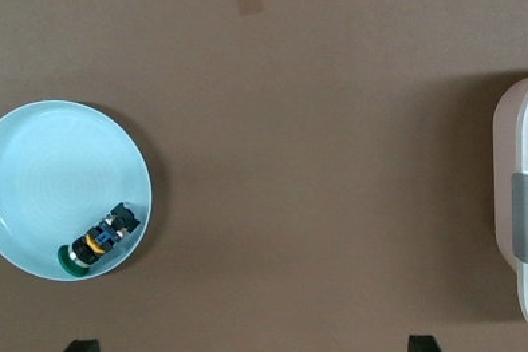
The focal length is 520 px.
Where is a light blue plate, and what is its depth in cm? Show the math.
Pixel: (55, 163)
Opposite edges: (60, 101), (60, 280)
Size in pixels = 280 - 101 = 179 px
True size ~ 18.4 cm
Depth = focal length * true size / size in pixels = 520 * 18.4 / 179 = 53.5 cm
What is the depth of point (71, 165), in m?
0.534
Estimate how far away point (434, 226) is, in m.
0.526
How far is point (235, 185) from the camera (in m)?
0.530
